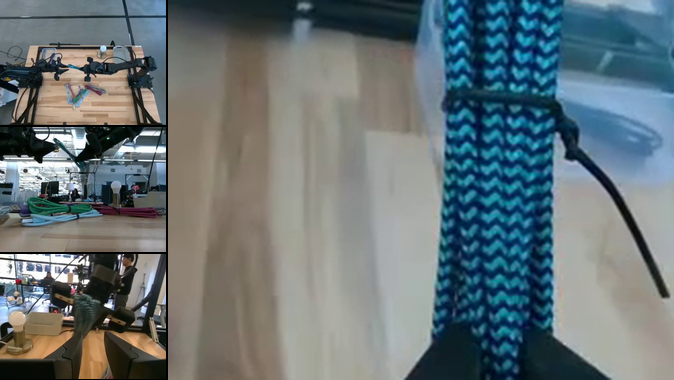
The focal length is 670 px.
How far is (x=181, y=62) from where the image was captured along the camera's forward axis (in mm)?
424

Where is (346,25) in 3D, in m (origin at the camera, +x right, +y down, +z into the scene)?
(-0.053, -0.118, 0.493)

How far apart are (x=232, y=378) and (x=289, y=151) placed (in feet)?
0.50

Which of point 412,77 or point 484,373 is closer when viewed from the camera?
point 484,373

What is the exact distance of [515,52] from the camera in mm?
103

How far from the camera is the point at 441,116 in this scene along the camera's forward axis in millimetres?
431

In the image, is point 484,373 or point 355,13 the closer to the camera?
point 484,373

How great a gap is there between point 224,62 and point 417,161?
13.9cm

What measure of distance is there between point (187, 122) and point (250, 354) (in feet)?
0.51

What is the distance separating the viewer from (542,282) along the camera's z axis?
103mm

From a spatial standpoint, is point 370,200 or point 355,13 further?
point 355,13

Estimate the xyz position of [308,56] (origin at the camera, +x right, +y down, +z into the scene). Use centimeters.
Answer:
(-7.7, -9.0, 46.4)

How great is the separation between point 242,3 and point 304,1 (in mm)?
40

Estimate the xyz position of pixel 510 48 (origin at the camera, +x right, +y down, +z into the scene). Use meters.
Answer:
(0.014, -0.021, 0.104)

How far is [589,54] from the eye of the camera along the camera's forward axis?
0.54 m

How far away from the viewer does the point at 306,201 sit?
370mm

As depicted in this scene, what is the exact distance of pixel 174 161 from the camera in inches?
14.42

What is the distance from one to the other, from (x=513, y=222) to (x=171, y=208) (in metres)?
0.28

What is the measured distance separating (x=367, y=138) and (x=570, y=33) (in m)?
0.22

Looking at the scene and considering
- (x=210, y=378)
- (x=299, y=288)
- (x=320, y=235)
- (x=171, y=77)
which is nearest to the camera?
(x=210, y=378)

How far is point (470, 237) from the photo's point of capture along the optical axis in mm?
102

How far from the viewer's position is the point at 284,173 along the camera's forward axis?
38.1 centimetres

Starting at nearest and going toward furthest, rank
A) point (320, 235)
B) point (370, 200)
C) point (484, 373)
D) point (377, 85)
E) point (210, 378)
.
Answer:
point (484, 373) → point (210, 378) → point (320, 235) → point (370, 200) → point (377, 85)
